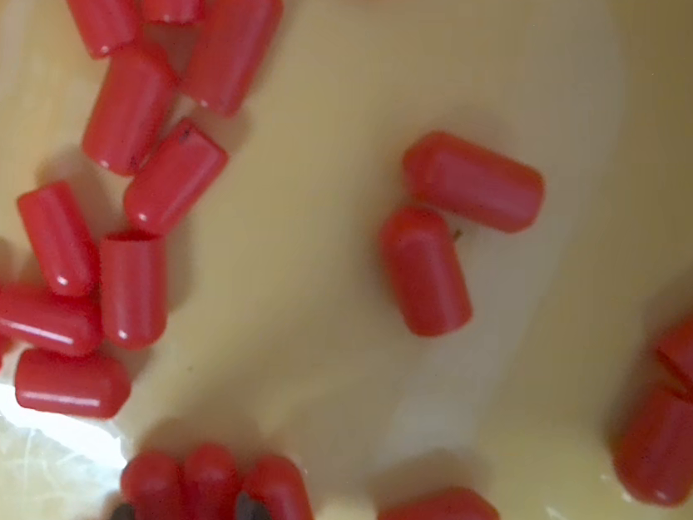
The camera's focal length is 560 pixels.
range the surface at column 288, row 255 to the surface at column 195, row 212 = 17 mm
the surface at column 279, row 500 distance from the surface at column 109, row 438 = 32 mm
depth of the surface at column 109, row 438 = 99 mm
depth reading for the surface at column 421, row 78 = 93 mm
